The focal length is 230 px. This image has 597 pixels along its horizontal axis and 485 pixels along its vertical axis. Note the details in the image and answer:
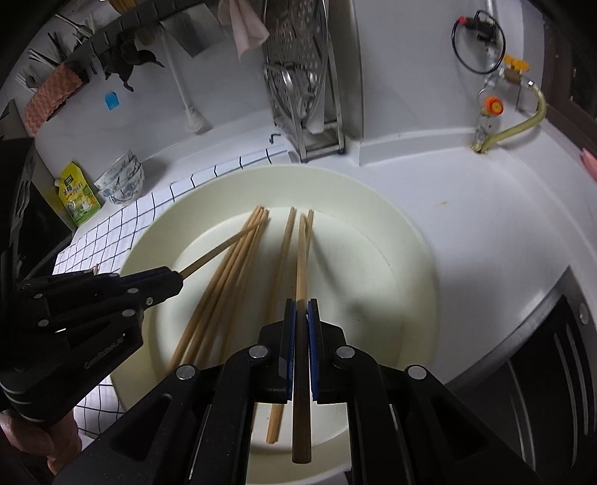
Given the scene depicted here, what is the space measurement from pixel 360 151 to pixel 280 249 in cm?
21.2

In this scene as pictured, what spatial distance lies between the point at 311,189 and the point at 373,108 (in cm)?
18.1

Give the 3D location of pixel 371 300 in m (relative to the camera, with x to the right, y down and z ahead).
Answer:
(0.063, 0.041, 0.193)

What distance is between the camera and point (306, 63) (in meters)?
0.227

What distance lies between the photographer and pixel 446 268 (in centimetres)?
22.0

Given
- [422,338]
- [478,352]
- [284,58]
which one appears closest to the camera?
[422,338]

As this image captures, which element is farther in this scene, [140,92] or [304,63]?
[140,92]

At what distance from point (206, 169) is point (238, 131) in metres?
0.194

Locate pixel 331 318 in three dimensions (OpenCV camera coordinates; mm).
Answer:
(27, 55, 191)

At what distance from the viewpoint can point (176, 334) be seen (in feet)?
0.660

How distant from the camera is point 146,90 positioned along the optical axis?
1.071 ft

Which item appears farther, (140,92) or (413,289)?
(140,92)

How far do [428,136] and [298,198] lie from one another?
285 mm

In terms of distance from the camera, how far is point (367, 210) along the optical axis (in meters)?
0.212

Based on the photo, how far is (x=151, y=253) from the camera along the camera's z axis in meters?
0.223

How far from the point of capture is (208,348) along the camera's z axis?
7.21 inches

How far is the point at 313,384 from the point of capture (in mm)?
70
